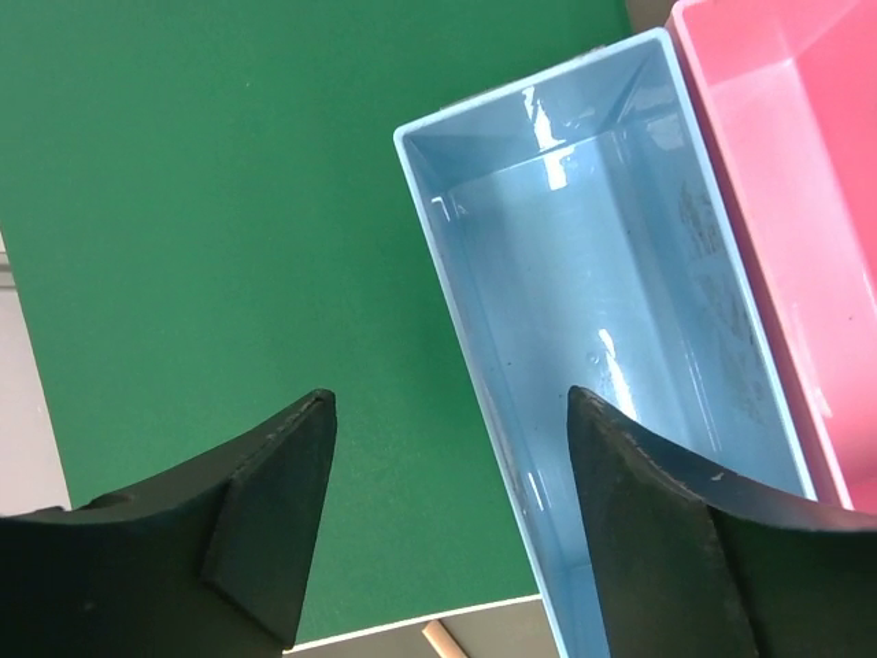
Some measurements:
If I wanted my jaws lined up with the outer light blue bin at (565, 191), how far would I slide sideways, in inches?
Right 2 inches
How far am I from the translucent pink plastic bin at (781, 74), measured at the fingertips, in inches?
~7 inches
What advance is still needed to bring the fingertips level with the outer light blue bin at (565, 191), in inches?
~4 inches
